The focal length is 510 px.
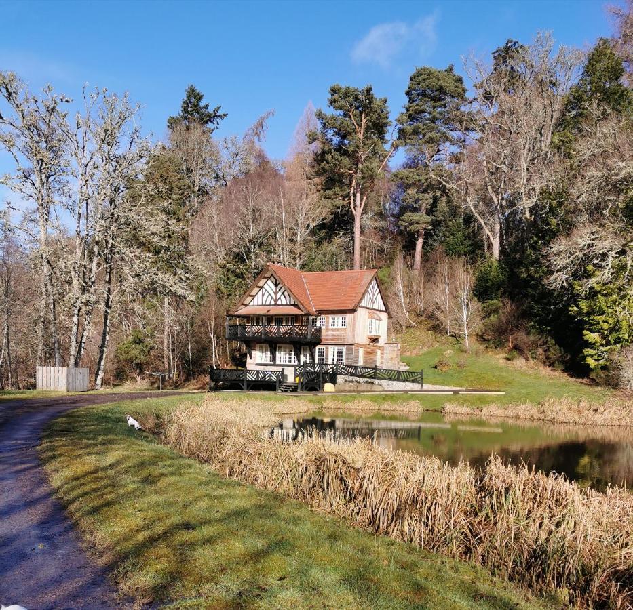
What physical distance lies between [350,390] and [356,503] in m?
24.3

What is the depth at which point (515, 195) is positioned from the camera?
143 feet

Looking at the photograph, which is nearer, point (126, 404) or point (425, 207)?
point (126, 404)

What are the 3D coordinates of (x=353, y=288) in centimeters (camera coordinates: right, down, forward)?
(271, -123, 3766)

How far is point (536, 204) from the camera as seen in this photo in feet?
134

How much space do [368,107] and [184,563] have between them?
44494 mm

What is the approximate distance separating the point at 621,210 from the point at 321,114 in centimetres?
2549

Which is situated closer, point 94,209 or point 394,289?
point 94,209

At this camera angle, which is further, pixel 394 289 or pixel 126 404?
pixel 394 289

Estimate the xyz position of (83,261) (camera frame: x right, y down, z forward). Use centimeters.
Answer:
(-1182, -218, 2580)

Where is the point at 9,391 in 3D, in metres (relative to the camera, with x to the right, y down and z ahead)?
(-14.27, 4.02, 23.70)

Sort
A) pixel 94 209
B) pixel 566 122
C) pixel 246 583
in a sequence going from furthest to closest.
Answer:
pixel 566 122 > pixel 94 209 > pixel 246 583

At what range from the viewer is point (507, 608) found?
18.7 feet

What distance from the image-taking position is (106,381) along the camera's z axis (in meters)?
41.3

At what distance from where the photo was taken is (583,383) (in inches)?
1280

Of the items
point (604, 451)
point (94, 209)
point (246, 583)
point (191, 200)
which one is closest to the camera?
point (246, 583)

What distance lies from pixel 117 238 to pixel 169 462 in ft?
64.3

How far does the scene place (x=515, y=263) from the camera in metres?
42.1

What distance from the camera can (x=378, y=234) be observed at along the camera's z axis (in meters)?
54.6

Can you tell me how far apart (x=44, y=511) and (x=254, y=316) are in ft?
99.6

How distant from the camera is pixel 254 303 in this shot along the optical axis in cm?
3825

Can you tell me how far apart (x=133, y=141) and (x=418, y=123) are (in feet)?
96.5

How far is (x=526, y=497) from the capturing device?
8.24 meters
